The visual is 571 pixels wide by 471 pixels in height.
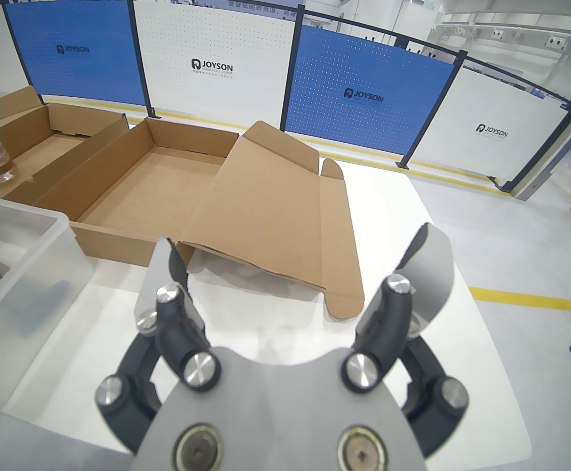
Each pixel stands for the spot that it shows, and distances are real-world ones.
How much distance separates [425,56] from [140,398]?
8.694 ft

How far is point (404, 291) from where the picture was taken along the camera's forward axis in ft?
0.256

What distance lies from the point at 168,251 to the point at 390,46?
248.2 cm

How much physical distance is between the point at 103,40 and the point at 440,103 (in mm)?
3347

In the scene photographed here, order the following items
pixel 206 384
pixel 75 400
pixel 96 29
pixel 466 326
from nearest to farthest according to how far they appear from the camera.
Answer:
pixel 206 384
pixel 75 400
pixel 466 326
pixel 96 29

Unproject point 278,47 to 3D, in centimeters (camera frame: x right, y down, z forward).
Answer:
(-5.1, -162.4, 184.7)

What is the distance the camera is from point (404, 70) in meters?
1.857

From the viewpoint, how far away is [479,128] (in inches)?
82.53

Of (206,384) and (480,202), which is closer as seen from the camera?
(206,384)

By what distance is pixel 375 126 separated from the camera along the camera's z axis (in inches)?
88.96

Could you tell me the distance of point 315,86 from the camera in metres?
2.044

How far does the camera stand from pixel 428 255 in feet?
0.280

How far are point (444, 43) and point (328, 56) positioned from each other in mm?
1668

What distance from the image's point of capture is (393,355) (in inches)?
2.55

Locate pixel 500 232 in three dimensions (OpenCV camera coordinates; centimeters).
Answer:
(200.0, 5.0, 185.8)

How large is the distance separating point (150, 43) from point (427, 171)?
3205 mm

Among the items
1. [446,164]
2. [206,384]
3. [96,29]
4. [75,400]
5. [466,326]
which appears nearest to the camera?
[206,384]

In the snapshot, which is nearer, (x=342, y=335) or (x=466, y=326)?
(x=342, y=335)

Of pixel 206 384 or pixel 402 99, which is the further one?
pixel 402 99

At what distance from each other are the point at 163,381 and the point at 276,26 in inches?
96.09

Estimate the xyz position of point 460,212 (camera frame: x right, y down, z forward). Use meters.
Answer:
(1.696, -0.146, 1.982)

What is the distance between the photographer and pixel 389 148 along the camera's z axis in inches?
95.24

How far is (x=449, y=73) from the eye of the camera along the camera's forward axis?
1.821m
